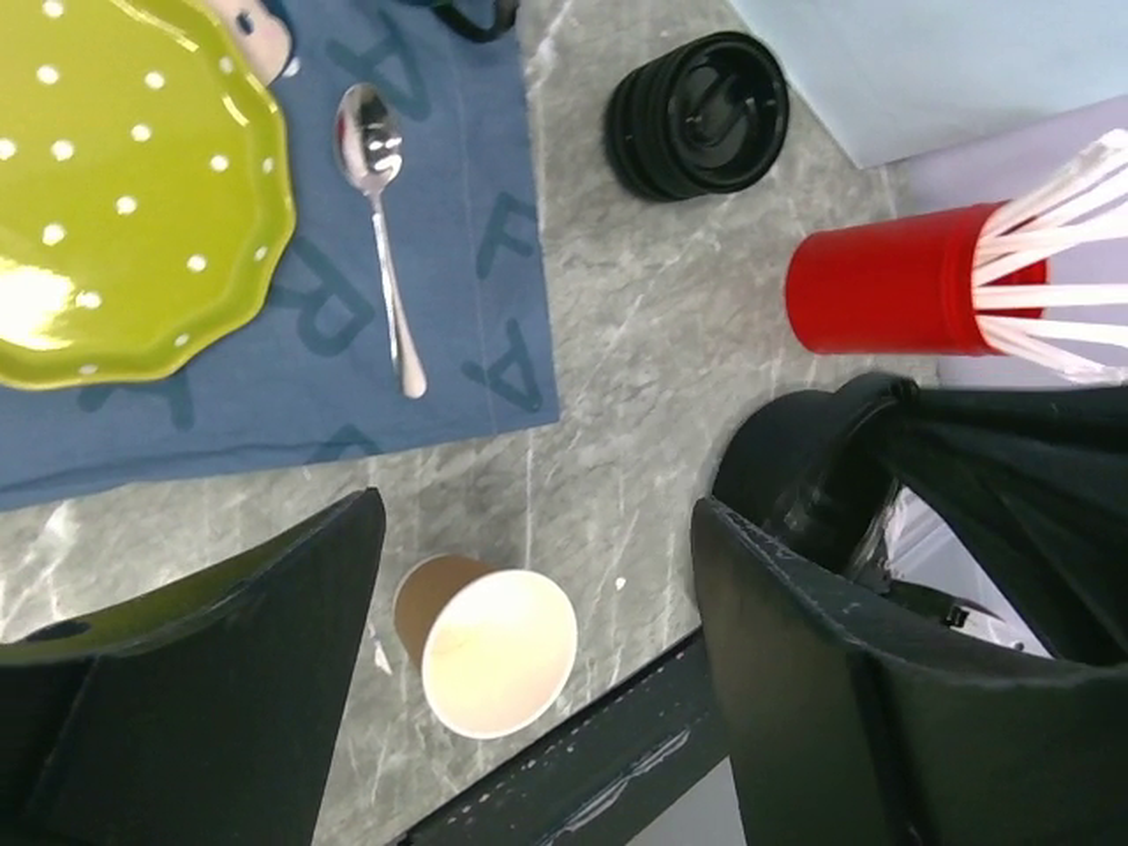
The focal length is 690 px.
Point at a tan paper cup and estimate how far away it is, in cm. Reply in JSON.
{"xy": [487, 633], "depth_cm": 42.5}
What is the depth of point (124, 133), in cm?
31.6
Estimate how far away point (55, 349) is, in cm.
30.9
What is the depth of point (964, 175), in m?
0.639
